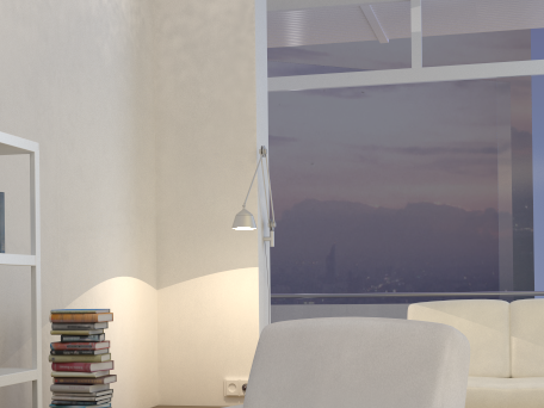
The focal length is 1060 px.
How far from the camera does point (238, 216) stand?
6387mm

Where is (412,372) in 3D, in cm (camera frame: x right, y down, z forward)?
(38, 46, 287)

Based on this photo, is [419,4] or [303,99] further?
[303,99]

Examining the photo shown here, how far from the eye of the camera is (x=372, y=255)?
14946 millimetres

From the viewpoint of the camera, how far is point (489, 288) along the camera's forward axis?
15843 mm

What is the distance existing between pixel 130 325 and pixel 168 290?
0.57 metres

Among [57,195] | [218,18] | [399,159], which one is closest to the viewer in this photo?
[57,195]

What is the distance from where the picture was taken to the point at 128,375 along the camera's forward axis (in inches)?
257

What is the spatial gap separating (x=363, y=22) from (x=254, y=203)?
154 inches

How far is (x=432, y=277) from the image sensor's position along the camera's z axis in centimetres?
1538

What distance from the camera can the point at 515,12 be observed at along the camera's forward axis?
10.2 metres

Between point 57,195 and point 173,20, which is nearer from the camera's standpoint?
point 57,195

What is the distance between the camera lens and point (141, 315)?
6815 millimetres

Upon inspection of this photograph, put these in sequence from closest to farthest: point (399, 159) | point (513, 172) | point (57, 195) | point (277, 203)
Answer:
point (57, 195)
point (513, 172)
point (277, 203)
point (399, 159)

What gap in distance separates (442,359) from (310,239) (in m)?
11.6

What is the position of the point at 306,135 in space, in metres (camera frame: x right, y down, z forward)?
(0.46, -0.93, 14.60)

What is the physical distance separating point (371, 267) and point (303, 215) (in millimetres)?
1298

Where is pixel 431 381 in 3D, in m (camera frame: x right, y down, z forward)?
(0.43, 0.48, 2.83)

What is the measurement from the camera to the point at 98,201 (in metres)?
6.17

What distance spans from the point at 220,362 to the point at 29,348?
203 cm

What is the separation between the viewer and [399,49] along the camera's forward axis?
1592cm

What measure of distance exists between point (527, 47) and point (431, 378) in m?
14.9

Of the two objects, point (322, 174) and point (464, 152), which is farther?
point (464, 152)
